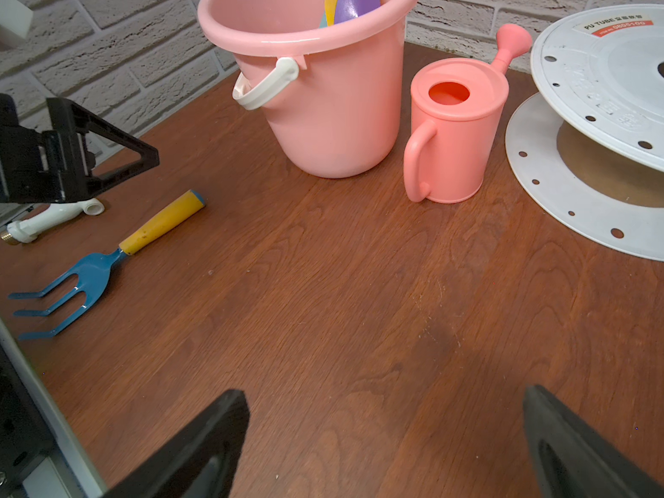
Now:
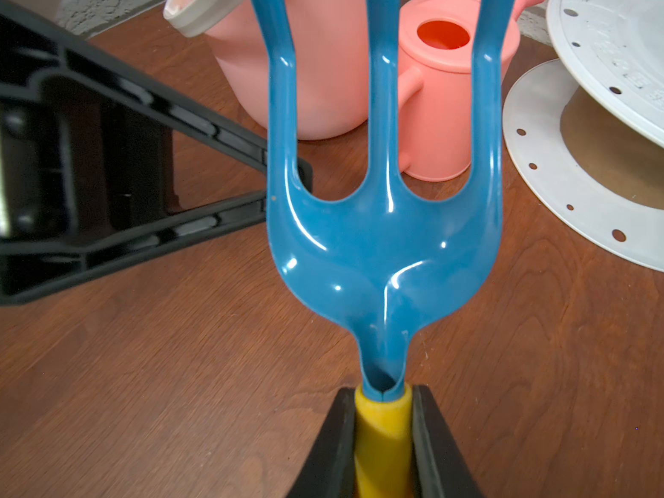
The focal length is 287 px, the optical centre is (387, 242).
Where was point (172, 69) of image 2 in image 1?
[232, 135]
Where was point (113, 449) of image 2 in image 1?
hidden
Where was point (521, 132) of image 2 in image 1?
[523, 154]
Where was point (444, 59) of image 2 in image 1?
[451, 112]
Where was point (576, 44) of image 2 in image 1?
[556, 84]
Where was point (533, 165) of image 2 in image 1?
[535, 181]
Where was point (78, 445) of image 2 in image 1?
hidden
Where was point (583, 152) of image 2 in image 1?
[578, 166]
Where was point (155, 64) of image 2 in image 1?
[219, 132]
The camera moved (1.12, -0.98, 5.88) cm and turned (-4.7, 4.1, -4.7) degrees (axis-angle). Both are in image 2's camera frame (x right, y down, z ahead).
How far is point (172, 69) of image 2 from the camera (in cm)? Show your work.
Match in image 1: (232, 135)
Lens distortion: small, but non-square pixels can throw off triangulation
Estimated depth ≈ 36.0 cm
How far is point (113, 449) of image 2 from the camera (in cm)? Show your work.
Match in image 1: hidden, so can't triangulate
Estimated depth ≈ 19.1 cm
